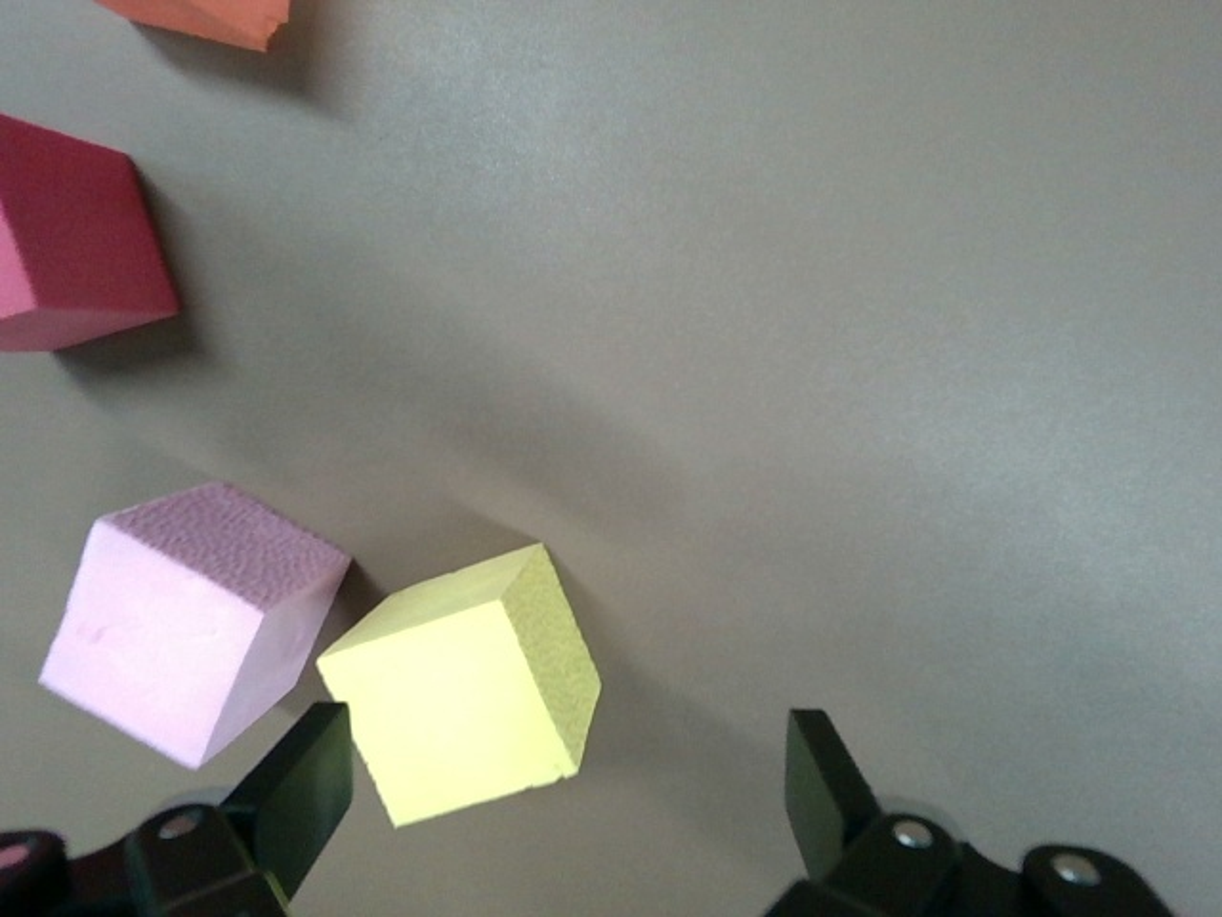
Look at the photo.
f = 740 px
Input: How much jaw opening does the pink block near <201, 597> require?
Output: The pink block near <201, 597> is approximately 8.7 cm in width.
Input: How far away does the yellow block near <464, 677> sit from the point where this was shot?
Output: From the viewpoint of this photo, the yellow block near <464, 677> is 22.0 cm away.
